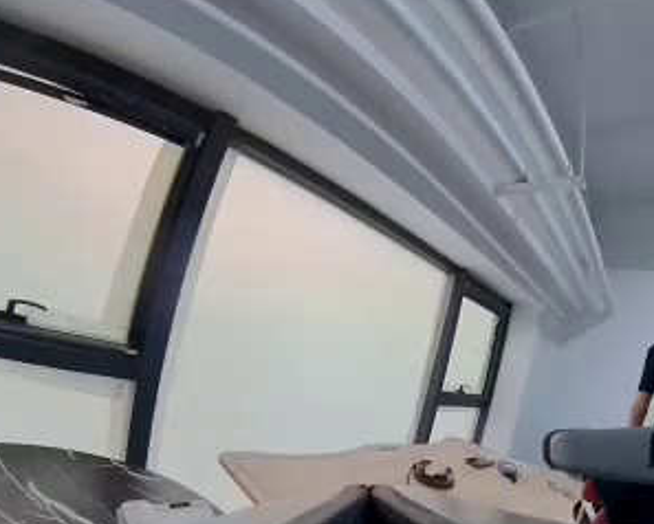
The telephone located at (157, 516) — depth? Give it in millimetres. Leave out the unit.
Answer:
410
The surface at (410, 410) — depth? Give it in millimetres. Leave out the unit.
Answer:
1867
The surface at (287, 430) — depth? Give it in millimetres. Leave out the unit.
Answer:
1376
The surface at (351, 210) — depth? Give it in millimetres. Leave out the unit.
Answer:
1586
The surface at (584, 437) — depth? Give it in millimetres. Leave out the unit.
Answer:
124
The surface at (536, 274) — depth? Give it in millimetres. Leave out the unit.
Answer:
2215
